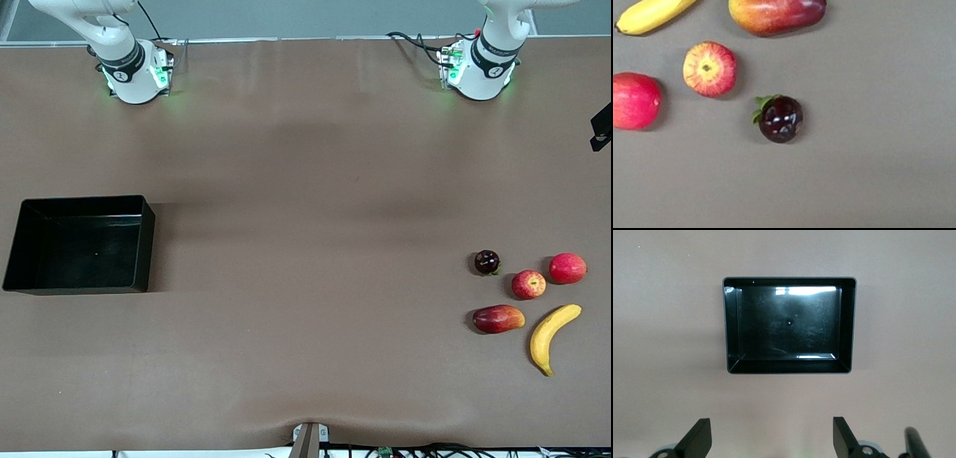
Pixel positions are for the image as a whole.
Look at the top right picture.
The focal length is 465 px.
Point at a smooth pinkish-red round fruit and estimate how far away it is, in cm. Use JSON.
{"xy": [630, 100], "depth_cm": 57.5}
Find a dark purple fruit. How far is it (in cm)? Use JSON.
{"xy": [780, 119], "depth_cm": 58.4}
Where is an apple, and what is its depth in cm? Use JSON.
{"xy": [710, 69], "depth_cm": 57.0}
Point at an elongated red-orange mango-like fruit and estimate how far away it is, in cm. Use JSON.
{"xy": [776, 5], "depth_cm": 56.4}
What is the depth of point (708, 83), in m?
0.572
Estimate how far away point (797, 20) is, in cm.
57.4
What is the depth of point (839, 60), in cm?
62.4
